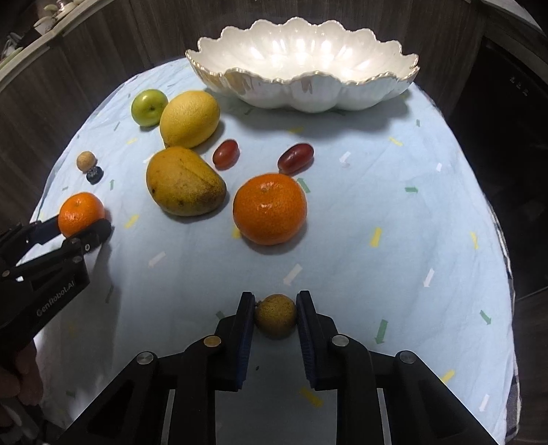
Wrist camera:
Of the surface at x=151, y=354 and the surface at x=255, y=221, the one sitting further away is the surface at x=255, y=221.
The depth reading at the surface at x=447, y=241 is 13.7 centimetres.
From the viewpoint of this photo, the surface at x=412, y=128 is 20.0 centimetres away.
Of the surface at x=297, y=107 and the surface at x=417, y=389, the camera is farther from the surface at x=297, y=107.
